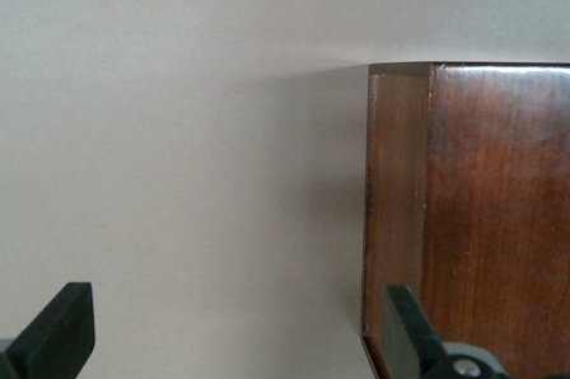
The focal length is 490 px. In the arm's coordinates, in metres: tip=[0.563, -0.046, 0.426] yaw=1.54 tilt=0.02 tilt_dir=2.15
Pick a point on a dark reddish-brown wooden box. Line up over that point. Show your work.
Dark reddish-brown wooden box: at (521, 177)
Spot straight below the gripper: (253, 150)
Error right in the image ≈ 0.215 m
Error up in the image ≈ 0.000 m
Image right, in the arm's axes = (cos(yaw), sin(yaw)) = (cos(1.54), sin(1.54)) = (0.031, 1.000)
Image up, in the arm's axes = (-sin(yaw), cos(yaw)) = (-1.000, 0.031)
Move = error right · image right + error up · image up = 0.215 · (0.031, 1.000) + 0.000 · (-1.000, 0.031) = (0.007, 0.215) m
Goal = tip + move = (0.563, -0.046) + (0.007, 0.215) = (0.570, 0.169) m
Distance to move = √(0.007² + 0.215²) = 0.215 m
Lined up already (within 0.02 m)? 0.215 ≥ 0.02, so no
